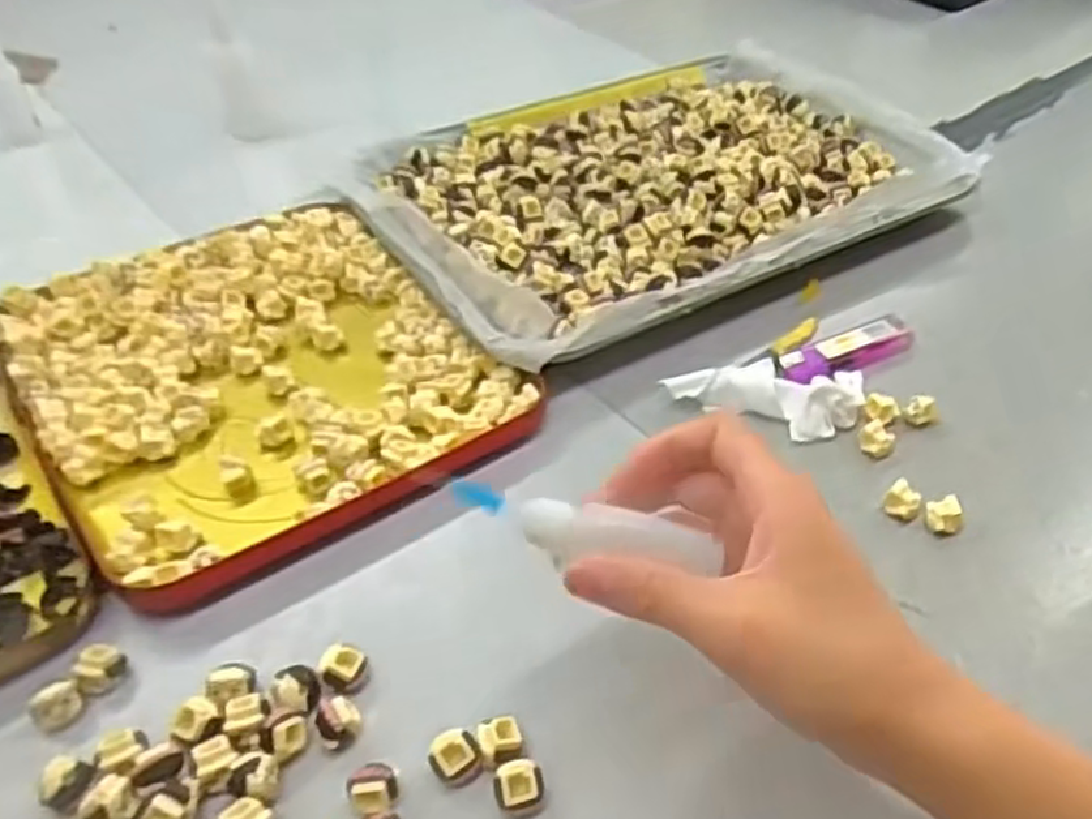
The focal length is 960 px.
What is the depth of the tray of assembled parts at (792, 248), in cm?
61.2
